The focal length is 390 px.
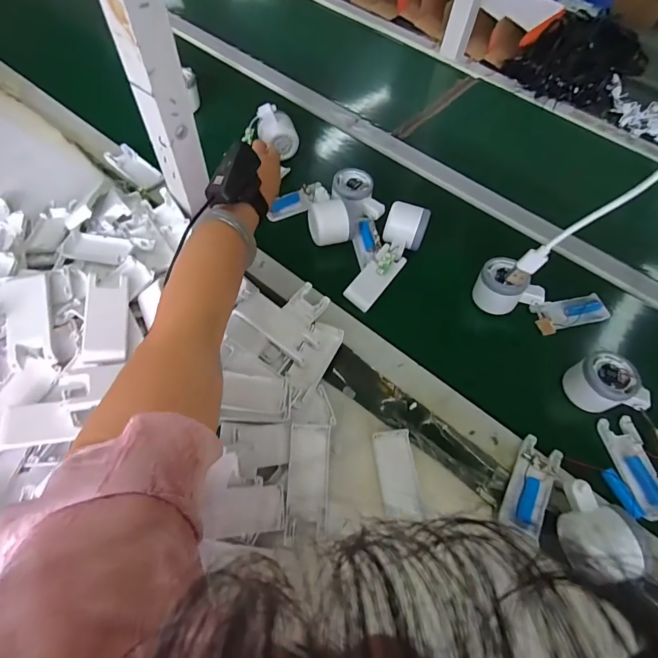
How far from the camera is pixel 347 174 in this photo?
0.560 m

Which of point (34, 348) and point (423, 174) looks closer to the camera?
point (34, 348)

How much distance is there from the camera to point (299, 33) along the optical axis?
5.470 feet

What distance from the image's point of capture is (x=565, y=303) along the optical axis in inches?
20.74

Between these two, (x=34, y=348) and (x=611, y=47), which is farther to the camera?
(x=611, y=47)

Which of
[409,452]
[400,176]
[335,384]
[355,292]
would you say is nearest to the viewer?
[409,452]

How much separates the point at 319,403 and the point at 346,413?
3.0 centimetres

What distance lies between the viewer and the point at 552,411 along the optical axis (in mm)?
479

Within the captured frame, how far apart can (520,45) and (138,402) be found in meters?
0.995

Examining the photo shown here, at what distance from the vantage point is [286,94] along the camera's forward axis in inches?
29.15

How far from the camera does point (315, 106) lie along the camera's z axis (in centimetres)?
72.1

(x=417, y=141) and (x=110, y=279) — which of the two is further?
(x=417, y=141)

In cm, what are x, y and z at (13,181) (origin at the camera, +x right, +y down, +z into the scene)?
(-45.1, -21.1, 55.4)

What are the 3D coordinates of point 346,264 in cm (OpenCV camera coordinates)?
(2.5, -9.2, 54.7)

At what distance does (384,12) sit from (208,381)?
1.005 meters

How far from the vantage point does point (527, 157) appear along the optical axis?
0.819 m

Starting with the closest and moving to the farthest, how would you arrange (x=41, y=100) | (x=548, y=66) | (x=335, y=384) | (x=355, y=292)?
1. (x=335, y=384)
2. (x=355, y=292)
3. (x=41, y=100)
4. (x=548, y=66)

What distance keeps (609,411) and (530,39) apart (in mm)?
797

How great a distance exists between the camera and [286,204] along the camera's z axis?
58.0 centimetres

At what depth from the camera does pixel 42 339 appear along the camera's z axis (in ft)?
1.236

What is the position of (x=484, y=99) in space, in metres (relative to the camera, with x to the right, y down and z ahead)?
(0.332, -0.490, 0.827)

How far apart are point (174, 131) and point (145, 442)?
35.2 centimetres

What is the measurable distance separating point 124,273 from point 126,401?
0.216m
